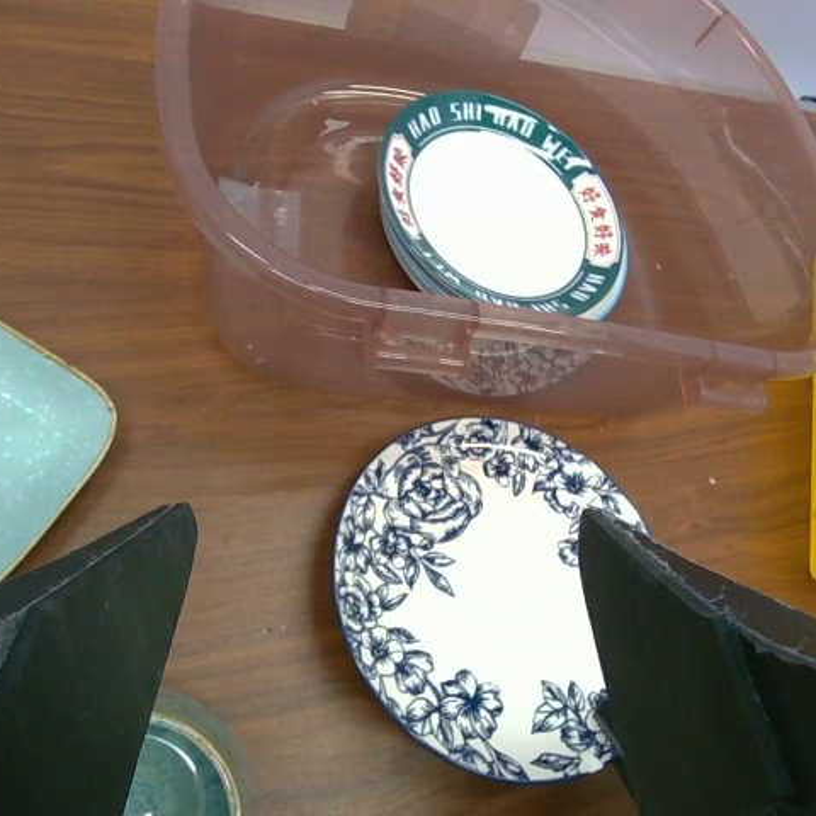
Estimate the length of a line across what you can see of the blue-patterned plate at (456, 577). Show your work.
Real span ≈ 20.4 cm
Edge pixels: (456, 763), (504, 420)
Apparent span = √((504 − 456)² + (763 − 420)²) = 346 px
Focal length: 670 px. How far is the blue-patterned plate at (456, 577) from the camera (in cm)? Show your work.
Distance from the camera = focal length × real span / apparent span = 670 × 20.4 / 346 = 39.5 cm
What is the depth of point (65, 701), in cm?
9.3
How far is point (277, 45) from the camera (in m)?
0.455
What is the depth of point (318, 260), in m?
0.455
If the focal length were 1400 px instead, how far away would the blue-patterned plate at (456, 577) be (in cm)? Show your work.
Distance from the camera = focal length × real span / apparent span = 1400 × 20.4 / 346 = 82.5 cm
